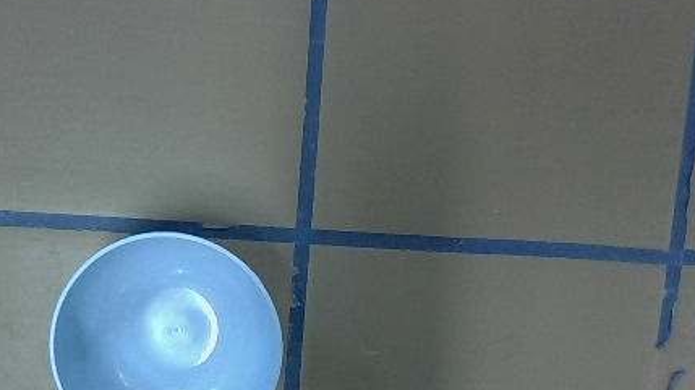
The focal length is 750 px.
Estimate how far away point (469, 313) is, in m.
0.489
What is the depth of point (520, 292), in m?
0.487
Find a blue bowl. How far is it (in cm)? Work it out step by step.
Location: (166, 340)
Opposite edges: (51, 347), (281, 347)
Span in pixels = 281 − 51 = 230 px
Real span ≈ 13.5 cm
Depth = focal length × real span / span in pixels = 750 × 13.5 / 230 = 44.0 cm
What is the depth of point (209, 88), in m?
0.472
